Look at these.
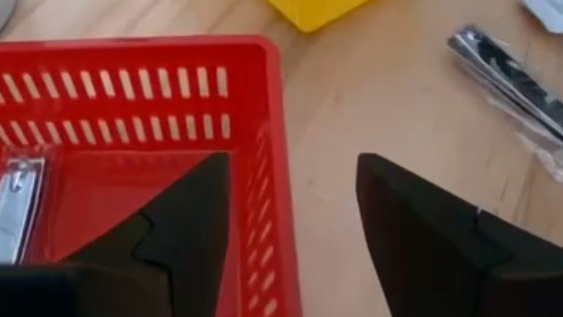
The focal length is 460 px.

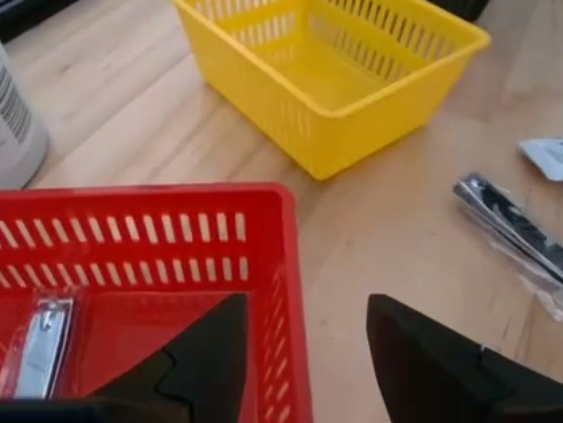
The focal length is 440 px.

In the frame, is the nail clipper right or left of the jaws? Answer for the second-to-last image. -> Left.
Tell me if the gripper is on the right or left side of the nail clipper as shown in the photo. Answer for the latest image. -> Right.
